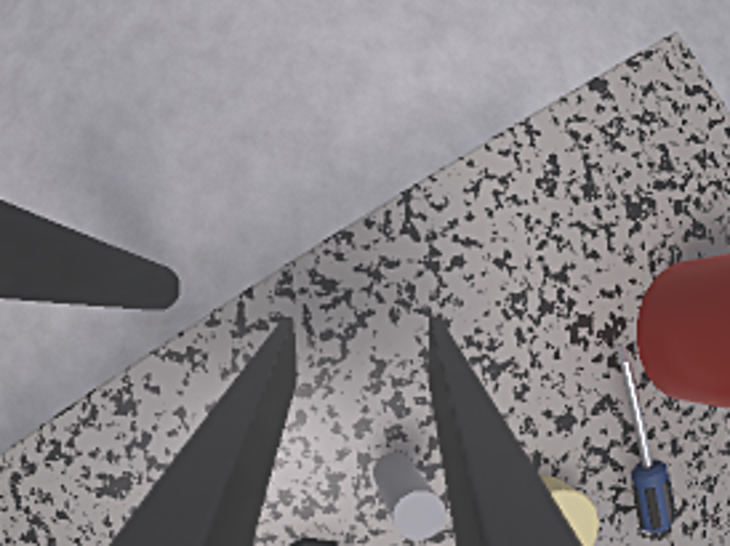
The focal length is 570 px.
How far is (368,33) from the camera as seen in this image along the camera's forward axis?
1169 mm

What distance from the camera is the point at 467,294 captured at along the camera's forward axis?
0.293 metres

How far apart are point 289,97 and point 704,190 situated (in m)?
0.957

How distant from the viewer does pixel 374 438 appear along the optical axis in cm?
28.2

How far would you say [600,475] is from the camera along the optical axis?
29.2 cm

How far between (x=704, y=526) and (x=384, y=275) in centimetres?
26.0

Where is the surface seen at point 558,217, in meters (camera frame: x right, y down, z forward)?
(0.106, -0.031, 0.301)

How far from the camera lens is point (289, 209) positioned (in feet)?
3.681

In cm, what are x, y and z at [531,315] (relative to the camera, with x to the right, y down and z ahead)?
(8.8, 2.3, 29.5)

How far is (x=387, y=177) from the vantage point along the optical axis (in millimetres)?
1147

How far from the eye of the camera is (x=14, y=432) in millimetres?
1026

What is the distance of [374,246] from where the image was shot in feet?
0.951

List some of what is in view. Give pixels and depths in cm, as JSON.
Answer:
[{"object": "screwdriver", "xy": [646, 470], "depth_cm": 27.8}, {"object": "cylinder", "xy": [408, 496], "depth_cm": 21.3}]
